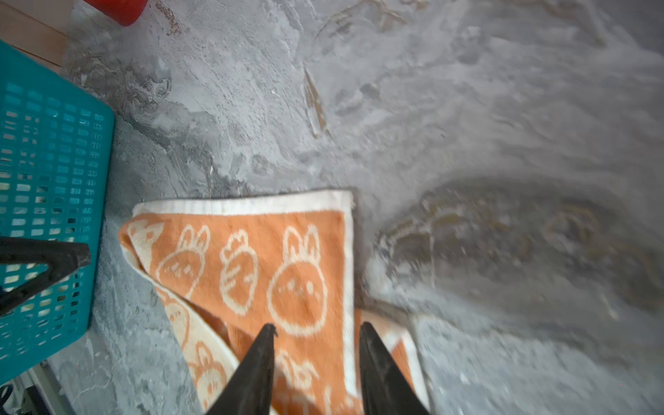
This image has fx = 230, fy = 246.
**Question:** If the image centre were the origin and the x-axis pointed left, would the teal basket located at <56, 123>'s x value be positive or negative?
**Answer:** positive

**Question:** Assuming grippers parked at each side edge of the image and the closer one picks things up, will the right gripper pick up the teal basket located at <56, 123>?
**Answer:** no

